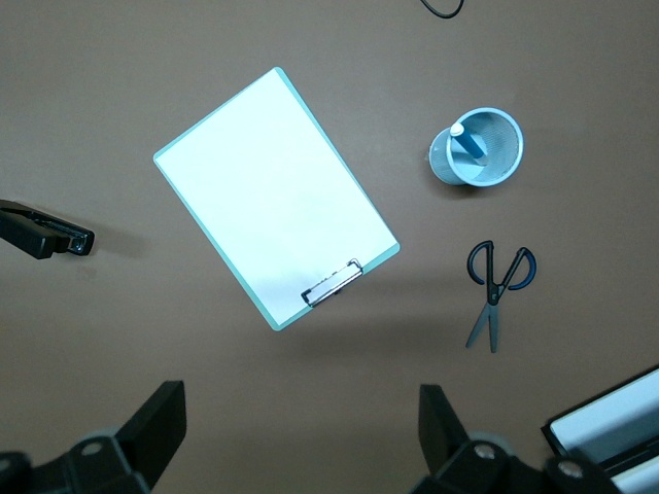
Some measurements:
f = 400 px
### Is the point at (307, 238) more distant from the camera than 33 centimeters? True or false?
true

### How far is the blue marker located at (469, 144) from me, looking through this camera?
approx. 48.4 centimeters

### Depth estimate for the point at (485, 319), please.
approx. 57.5 centimeters

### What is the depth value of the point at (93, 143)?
approx. 56.5 centimeters

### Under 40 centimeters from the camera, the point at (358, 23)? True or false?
false

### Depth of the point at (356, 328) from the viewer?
approx. 58.3 centimeters

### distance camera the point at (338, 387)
approx. 59.2 centimeters

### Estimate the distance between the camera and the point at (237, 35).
approx. 54.7 centimeters

